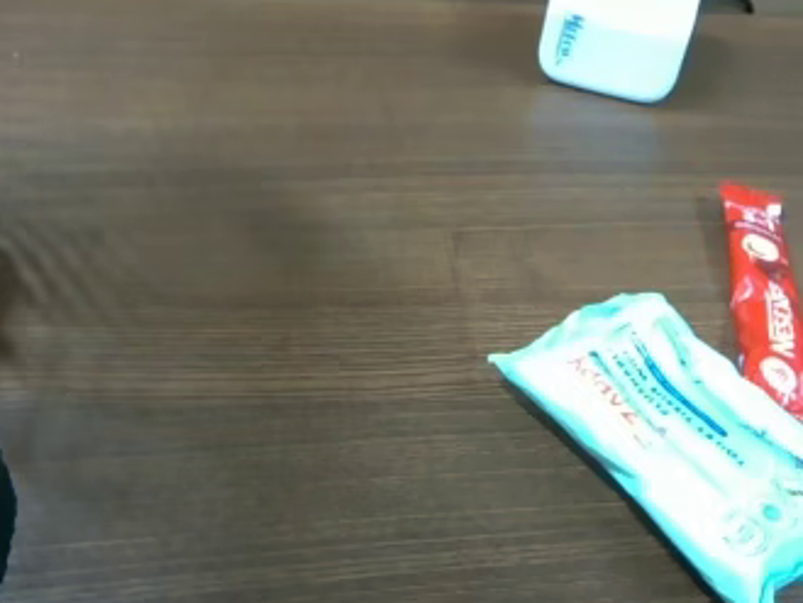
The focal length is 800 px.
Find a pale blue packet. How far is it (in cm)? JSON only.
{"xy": [706, 452], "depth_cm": 26.7}
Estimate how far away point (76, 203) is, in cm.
38.5
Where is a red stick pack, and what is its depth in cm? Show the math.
Location: (767, 306)
Edges: (734, 311), (799, 300)
Size in pixels = √((799 − 734)² + (311 − 300)²) = 66 px
Real size ≈ 3.0 cm
Distance from the camera = focal length × real size ÷ size in pixels = 800 × 3.0 ÷ 66 = 36.4 cm
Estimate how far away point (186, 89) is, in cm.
47.8
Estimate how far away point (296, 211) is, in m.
0.393
